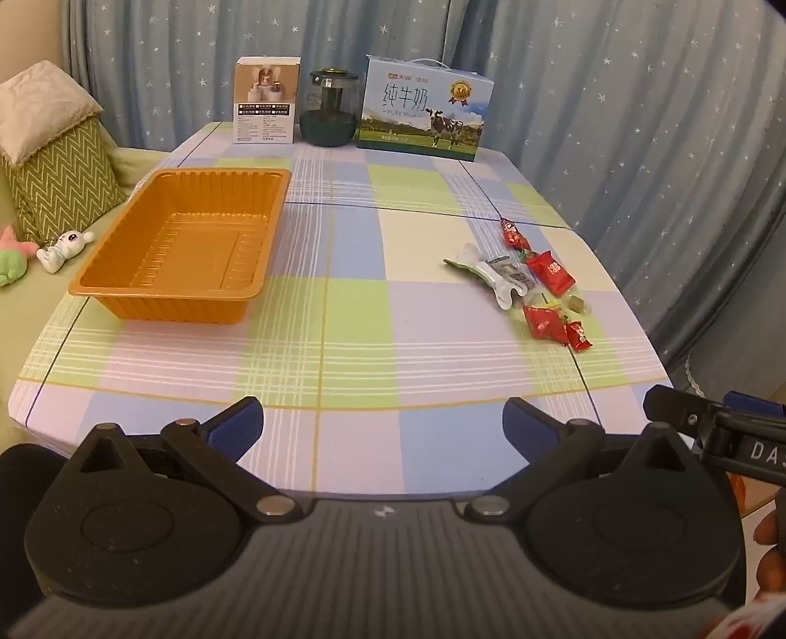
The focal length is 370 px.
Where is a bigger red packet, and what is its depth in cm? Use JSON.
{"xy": [546, 322], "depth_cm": 39.1}
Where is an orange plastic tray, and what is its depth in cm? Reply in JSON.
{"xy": [182, 246], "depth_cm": 43.0}
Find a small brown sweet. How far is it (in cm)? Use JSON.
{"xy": [577, 306], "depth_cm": 45.7}
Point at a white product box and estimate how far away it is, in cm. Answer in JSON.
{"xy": [266, 101], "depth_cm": 64.2}
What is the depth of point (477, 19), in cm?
73.0
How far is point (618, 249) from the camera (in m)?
1.11
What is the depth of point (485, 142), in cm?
94.0
